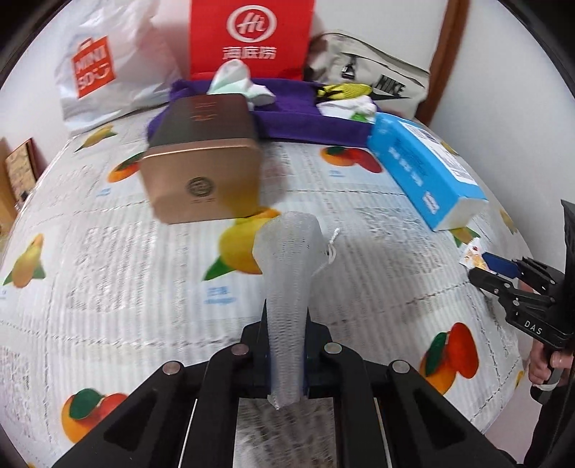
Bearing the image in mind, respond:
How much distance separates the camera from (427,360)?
117 mm

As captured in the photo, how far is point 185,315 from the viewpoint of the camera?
4.59 inches

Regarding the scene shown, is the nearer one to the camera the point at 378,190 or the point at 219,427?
the point at 219,427

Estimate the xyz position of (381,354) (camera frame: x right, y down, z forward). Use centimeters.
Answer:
(6.1, 6.6, 11.9)

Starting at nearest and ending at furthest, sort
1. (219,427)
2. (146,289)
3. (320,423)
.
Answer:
(219,427) < (320,423) < (146,289)

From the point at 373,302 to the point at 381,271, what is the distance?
28 millimetres

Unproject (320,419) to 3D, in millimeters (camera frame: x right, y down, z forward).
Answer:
(20, 93, 94)

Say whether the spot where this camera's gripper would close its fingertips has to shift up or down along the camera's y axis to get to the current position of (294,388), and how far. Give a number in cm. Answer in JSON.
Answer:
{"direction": "down", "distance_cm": 1.9}

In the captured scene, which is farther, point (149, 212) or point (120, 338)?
point (149, 212)

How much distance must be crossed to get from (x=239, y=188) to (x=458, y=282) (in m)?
0.210

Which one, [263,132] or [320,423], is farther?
[263,132]

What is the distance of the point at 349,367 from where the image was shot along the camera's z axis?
0.216 ft

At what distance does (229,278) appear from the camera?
13.5cm

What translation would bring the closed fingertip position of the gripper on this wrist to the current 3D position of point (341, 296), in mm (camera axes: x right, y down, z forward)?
(38, -5, 9)

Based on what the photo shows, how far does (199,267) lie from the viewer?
0.447 feet

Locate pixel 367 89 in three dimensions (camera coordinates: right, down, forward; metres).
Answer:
(0.132, -0.254, 0.262)

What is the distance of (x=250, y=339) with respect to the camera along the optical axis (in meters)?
0.086

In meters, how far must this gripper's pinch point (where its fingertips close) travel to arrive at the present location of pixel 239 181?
0.085

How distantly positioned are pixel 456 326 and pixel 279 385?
0.159 metres

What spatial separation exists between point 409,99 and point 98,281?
0.658 m

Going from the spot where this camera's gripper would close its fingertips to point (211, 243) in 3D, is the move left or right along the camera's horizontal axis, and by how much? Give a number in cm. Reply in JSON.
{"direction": "left", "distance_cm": 5.0}

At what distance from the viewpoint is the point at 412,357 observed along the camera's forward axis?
11.8 centimetres

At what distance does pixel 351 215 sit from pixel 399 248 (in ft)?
0.168

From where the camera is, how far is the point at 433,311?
140 mm

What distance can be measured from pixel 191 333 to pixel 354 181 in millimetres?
205

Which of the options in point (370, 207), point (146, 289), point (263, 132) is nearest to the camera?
point (146, 289)

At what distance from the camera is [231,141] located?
0.118 m
